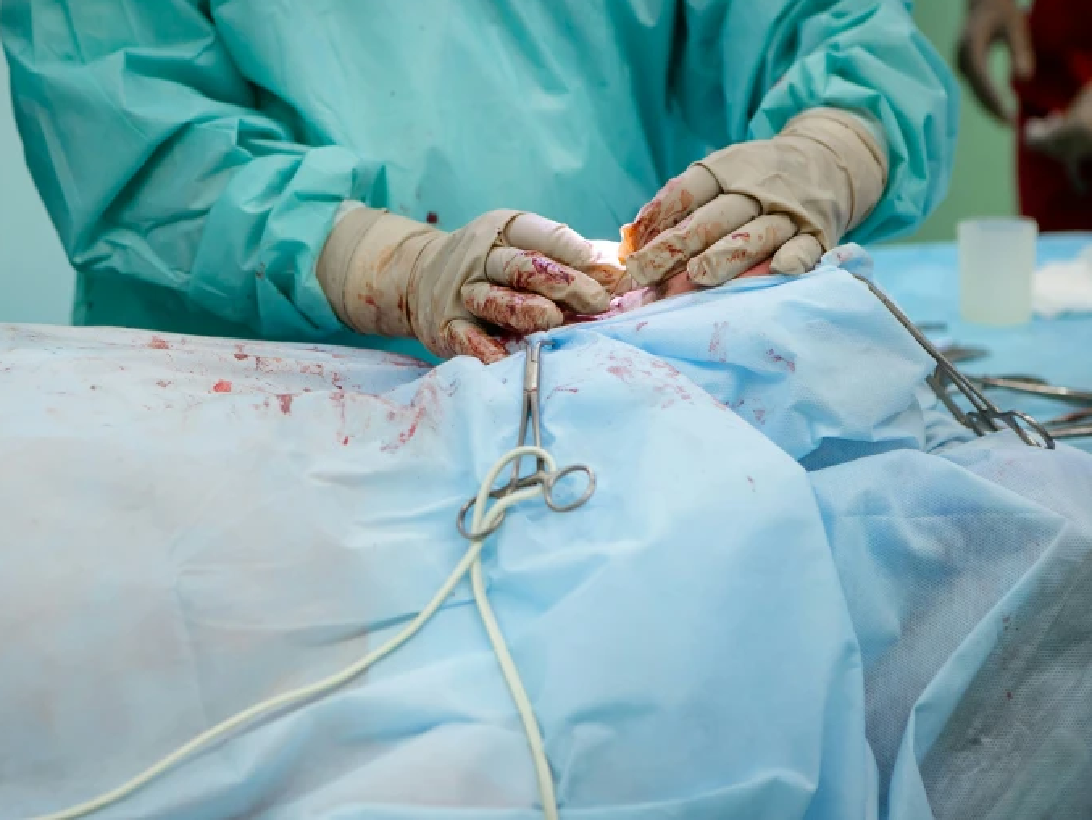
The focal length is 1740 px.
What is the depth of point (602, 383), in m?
0.974
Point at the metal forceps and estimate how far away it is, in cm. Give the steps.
Location: (541, 468)
Endpoints: (489, 535), (550, 341)
Span in pixels = √((550 - 489)² + (535 - 341)²) = 203 px
Physical span ≈ 11.0 cm
Depth = focal length · physical span / span in pixels = 1740 · 11.0 / 203 = 94.3 cm
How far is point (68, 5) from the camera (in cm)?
129.0
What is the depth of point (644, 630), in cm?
87.4
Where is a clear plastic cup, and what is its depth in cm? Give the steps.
Location: (996, 270)
Endpoints: (994, 325), (999, 218)
Span in pixels = √((999 - 994)² + (325 - 218)²) = 107 px
Physical span ≈ 10.4 cm
Depth = focal length · physical span / span in pixels = 1740 · 10.4 / 107 = 169.1 cm
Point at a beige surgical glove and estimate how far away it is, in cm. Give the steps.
Location: (455, 278)
Endpoints: (316, 275), (607, 291)
Span in pixels = √((607 - 316)² + (291 - 275)²) = 291 px
Physical span ≈ 19.1 cm
Depth = focal length · physical span / span in pixels = 1740 · 19.1 / 291 = 114.2 cm
